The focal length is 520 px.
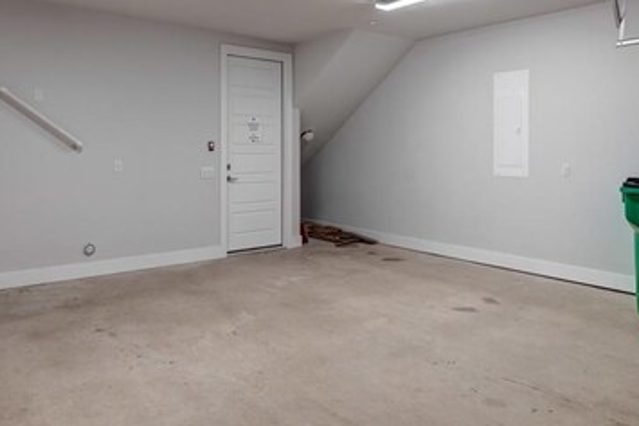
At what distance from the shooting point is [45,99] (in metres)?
4.55

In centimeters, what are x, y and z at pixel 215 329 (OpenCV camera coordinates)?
(-74, 80, 366)

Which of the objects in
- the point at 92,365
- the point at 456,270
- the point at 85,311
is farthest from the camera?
the point at 456,270

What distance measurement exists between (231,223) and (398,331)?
2927mm

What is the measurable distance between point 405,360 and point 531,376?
0.68 metres

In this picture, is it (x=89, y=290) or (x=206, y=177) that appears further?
(x=206, y=177)

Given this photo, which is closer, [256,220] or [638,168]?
[638,168]

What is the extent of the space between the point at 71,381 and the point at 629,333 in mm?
3593

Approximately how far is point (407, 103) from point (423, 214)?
1.39m

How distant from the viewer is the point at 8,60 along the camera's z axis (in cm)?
431

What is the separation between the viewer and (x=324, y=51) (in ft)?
19.4

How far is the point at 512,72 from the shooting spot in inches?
212

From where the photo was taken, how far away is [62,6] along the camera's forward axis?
455 centimetres

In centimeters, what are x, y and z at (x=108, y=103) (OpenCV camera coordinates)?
(-212, -110, 493)

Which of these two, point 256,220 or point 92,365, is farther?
point 256,220

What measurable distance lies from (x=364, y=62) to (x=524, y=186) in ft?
7.55

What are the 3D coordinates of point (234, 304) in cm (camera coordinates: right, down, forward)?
(-70, 72, 424)

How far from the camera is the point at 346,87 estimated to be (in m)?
6.46

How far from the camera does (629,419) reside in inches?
104

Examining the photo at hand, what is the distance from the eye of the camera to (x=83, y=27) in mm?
4688

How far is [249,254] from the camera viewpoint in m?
6.17

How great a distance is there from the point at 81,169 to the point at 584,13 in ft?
16.4

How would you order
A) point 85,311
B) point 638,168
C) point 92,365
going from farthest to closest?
point 638,168 → point 85,311 → point 92,365
